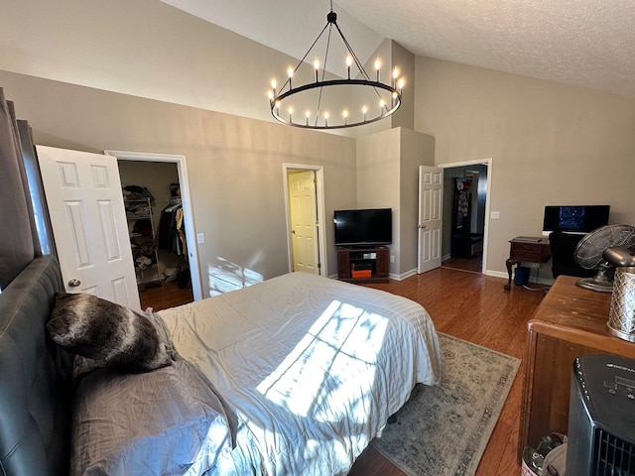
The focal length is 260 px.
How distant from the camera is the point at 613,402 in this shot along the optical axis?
60cm

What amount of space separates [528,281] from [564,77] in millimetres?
2746

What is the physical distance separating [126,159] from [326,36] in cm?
327

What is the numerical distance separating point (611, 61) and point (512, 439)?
2.97 metres

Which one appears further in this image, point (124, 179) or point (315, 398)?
point (124, 179)

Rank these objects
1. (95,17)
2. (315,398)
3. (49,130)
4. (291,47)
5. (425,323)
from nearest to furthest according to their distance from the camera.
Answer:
(315,398)
(425,323)
(49,130)
(95,17)
(291,47)

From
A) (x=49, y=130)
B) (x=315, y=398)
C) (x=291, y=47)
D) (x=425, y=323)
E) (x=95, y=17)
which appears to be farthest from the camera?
(x=291, y=47)

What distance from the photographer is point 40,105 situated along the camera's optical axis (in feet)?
6.84

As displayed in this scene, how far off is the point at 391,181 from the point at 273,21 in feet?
9.17

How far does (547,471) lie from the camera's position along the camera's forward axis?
88 centimetres

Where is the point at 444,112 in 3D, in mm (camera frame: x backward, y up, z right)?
(-4551, 2216, 2233)

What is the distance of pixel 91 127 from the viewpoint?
232 cm

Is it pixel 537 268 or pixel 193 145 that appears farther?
pixel 537 268

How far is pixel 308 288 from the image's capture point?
7.21 feet

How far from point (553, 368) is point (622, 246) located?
800 mm

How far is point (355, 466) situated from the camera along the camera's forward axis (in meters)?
1.40

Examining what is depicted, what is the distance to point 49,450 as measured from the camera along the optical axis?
2.15 feet

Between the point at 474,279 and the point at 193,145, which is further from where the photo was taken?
the point at 474,279

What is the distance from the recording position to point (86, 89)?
2.28 metres

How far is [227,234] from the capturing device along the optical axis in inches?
129

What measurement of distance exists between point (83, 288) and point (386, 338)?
7.71 ft

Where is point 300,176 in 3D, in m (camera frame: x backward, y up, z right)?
(-4.52, 1.09, -0.30)

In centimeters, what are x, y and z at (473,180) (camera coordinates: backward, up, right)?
(-615, 136, 373)
